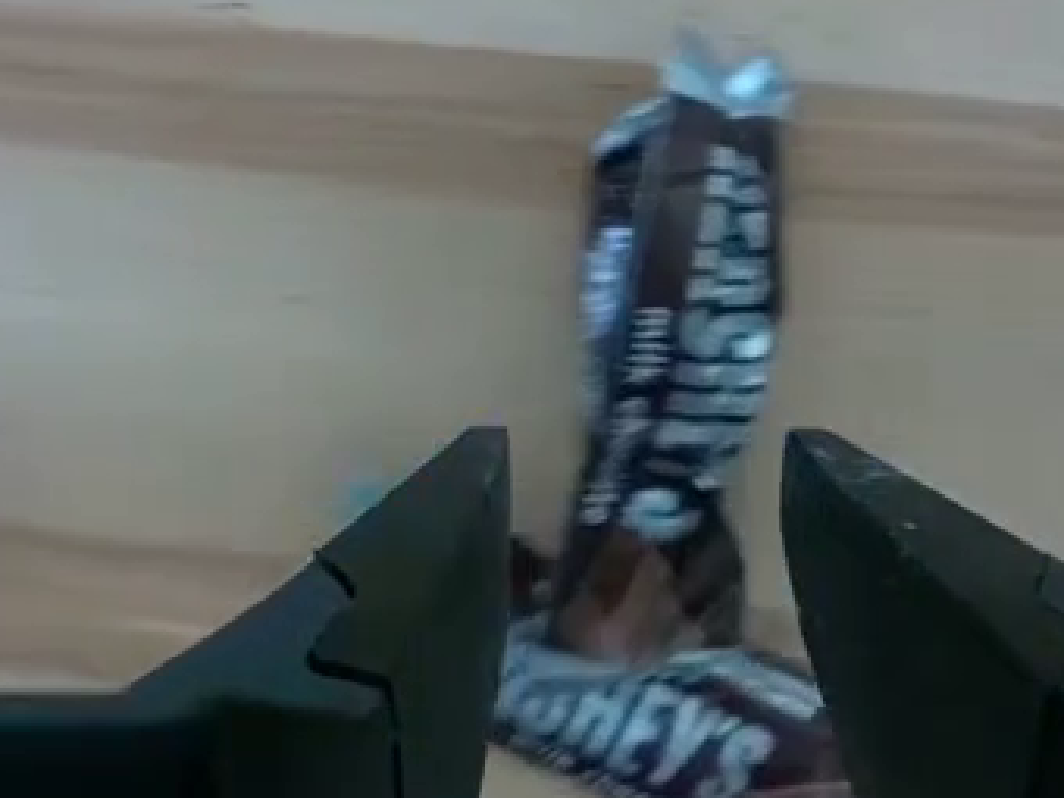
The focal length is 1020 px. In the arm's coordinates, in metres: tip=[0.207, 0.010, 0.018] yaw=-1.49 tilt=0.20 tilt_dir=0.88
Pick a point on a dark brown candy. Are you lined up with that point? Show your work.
Dark brown candy: at (661, 395)
Going straight down, the gripper lands at: (678, 442)
Gap right in the image ≈ -0.002 m
Gap up in the image ≈ 0.006 m
Image right, in the arm's axes = (cos(yaw), sin(yaw)) = (cos(-1.49), sin(-1.49)) = (0.081, -0.997)
Image up, in the arm's axes = (-sin(yaw), cos(yaw)) = (0.997, 0.081)
Move = gap right × image right + gap up × image up = -0.002 × (0.081, -0.997) + 0.006 × (0.997, 0.081) = (0.006, 0.002) m
New position = tip + move = (0.207, 0.010) + (0.006, 0.002) = (0.213, 0.012) m
Distance to move = √(0.006² + 0.002²) = 0.006 m
Lined up (within 0.02 m)? 0.006 < 0.02, so yes
